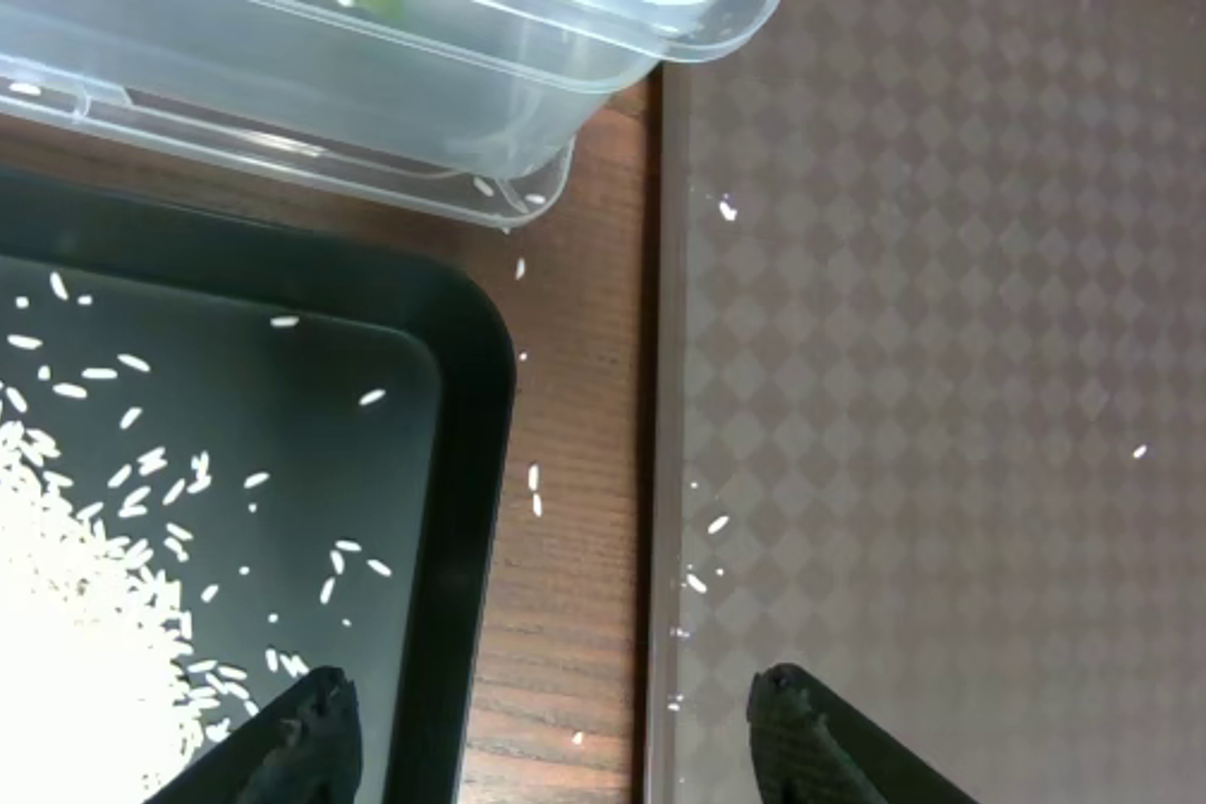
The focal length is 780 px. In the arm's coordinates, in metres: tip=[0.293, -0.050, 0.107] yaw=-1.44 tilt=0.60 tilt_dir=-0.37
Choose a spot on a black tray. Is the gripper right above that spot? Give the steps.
Black tray: pixel (386, 470)
Spot straight below the gripper: (408, 585)
Error right in the image ≈ -0.006 m
Error up in the image ≈ 0.030 m
Image right, in the arm's axes = (cos(yaw), sin(yaw)) = (cos(-1.44), sin(-1.44)) = (0.130, -0.991)
Image up, in the arm's axes = (-sin(yaw), cos(yaw)) = (0.991, 0.130)
Move = error right × image right + error up × image up = -0.006 × (0.130, -0.991) + 0.030 × (0.991, 0.130) = (0.029, 0.010) m
Target = tip + move = (0.293, -0.050) + (0.029, 0.010) = (0.322, -0.040) m
Distance to move = √(0.029² + 0.010²) = 0.031 m
Lined up (within 0.02 m)? 0.031 ≥ 0.02, so no
